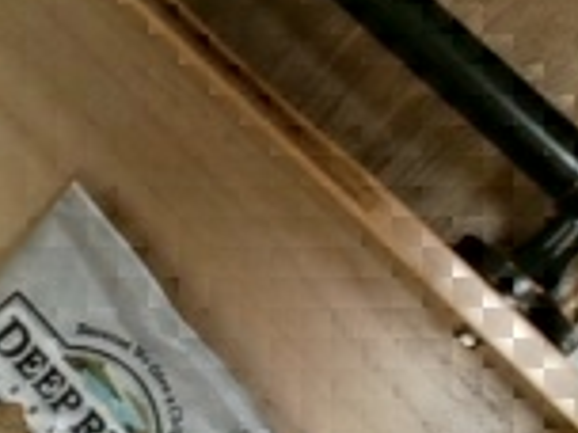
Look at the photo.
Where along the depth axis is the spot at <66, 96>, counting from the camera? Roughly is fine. 44 cm.
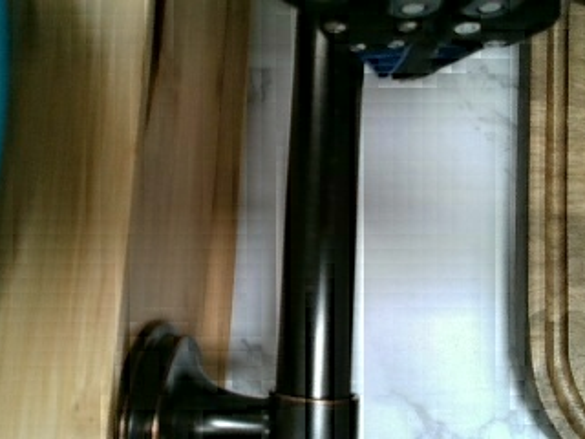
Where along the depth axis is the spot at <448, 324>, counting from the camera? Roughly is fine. 23 cm.
